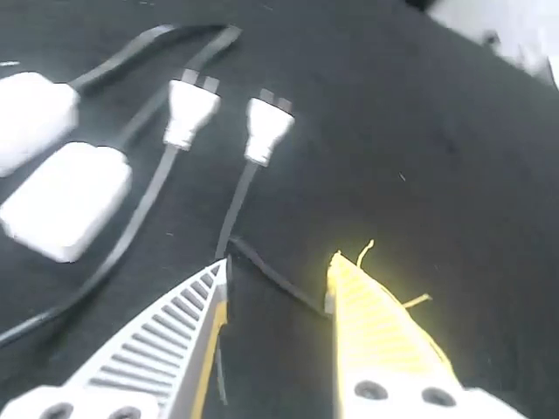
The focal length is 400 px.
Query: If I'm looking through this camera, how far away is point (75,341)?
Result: 16.3 cm
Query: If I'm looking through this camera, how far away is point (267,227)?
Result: 21.6 cm
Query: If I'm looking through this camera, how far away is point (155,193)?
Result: 20.1 cm
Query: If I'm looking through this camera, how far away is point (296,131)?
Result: 25.6 cm
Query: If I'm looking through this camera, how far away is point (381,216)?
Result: 24.6 cm
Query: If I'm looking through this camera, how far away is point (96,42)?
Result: 23.5 cm
